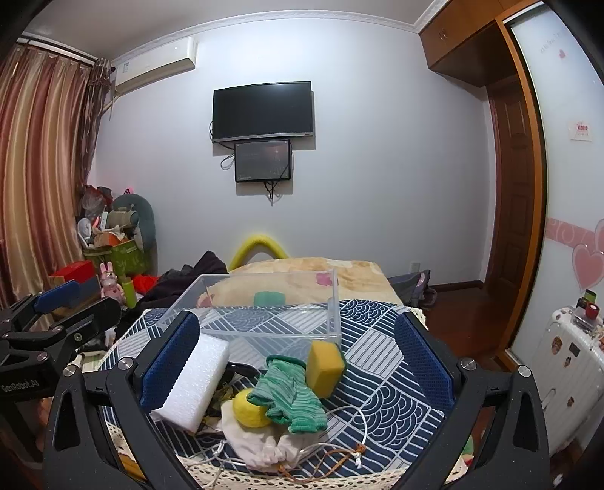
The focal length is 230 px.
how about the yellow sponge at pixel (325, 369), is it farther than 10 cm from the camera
Yes.
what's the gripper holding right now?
it doesn't seem to be holding anything, since the jaws are wide open.
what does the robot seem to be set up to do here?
it looks set up to sort or pack the pile of items on the table, maybe into a container, though no action is clearly underway.
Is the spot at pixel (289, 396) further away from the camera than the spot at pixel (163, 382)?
Yes.
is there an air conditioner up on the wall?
yes, there's a white one high on the wall at the left.
